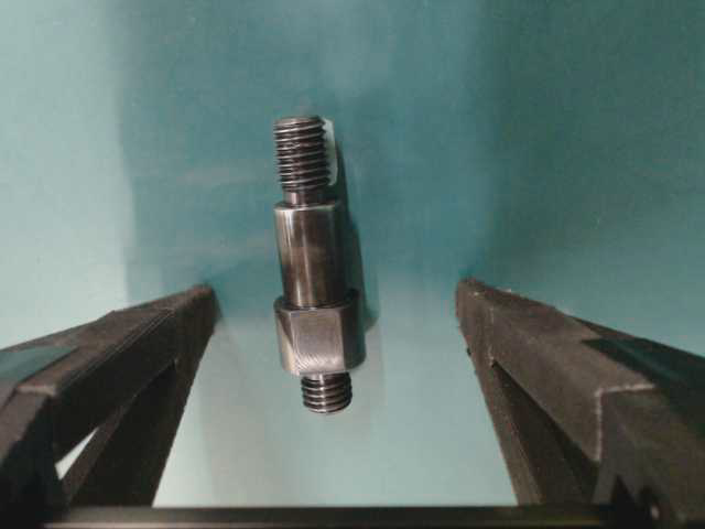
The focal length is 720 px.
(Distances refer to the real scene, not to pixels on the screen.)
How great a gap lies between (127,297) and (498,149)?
0.285 feet

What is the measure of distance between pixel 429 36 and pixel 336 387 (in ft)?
0.25

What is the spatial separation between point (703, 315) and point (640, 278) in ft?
0.06

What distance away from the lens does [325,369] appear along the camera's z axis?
0.499 feet

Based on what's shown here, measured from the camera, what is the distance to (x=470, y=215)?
0.16 metres

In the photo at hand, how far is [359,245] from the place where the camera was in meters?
0.16

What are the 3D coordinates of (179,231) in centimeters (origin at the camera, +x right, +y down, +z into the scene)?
(-3.6, -0.9, 15.4)

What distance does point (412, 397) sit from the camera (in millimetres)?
172

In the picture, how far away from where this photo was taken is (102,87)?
0.469ft

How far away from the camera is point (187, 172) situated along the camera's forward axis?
15.0 centimetres

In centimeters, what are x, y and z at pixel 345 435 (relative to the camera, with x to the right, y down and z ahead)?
(-0.1, 3.9, 17.5)

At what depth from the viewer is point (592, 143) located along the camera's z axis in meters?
0.15

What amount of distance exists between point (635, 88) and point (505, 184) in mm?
33

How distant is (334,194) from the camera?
153mm

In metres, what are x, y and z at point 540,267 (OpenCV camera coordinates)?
(0.044, -0.002, 0.163)

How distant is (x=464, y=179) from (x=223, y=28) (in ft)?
0.19

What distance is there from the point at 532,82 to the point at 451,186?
0.03 meters

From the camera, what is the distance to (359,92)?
146 mm
